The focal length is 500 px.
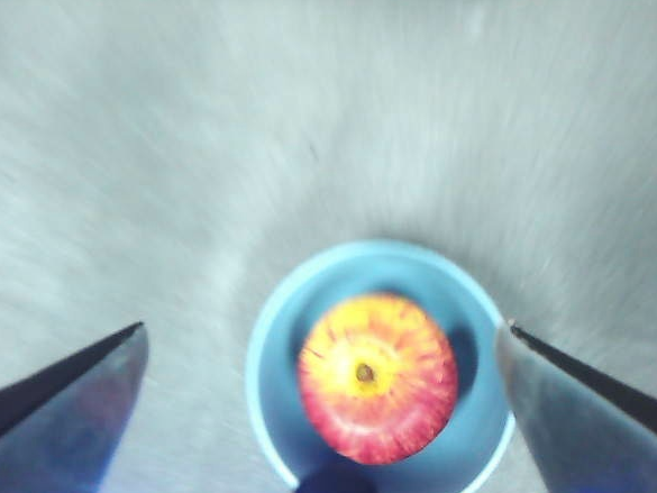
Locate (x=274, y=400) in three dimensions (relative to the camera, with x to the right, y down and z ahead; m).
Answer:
(-0.026, 0.073, 0.242)

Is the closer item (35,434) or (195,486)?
(35,434)

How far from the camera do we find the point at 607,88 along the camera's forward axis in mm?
300

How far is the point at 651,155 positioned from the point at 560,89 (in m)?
0.06

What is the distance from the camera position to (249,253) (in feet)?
1.02

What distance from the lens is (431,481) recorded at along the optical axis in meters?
0.23

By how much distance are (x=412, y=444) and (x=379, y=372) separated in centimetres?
3.2

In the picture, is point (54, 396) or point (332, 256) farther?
point (332, 256)

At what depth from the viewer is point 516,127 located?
0.30m

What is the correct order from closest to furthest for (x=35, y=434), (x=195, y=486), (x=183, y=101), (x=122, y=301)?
(x=35, y=434) → (x=195, y=486) → (x=122, y=301) → (x=183, y=101)

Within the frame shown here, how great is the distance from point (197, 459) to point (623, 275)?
10.09 inches

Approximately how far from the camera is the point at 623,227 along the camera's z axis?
28.1 centimetres

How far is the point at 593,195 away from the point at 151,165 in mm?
273

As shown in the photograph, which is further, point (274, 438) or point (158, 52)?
point (158, 52)

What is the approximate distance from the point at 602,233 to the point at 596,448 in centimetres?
23.7

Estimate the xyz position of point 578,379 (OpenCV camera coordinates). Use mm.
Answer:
(43, 23, 87)

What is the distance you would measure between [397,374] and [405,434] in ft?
0.08

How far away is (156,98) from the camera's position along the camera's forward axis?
347 mm

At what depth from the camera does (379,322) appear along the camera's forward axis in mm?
223

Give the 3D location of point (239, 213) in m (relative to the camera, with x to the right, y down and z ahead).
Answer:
(-0.056, -0.021, 0.319)

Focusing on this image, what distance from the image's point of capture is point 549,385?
9.2 centimetres

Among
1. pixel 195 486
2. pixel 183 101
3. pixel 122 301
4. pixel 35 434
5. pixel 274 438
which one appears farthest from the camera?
pixel 183 101

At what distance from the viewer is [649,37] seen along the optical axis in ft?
0.99
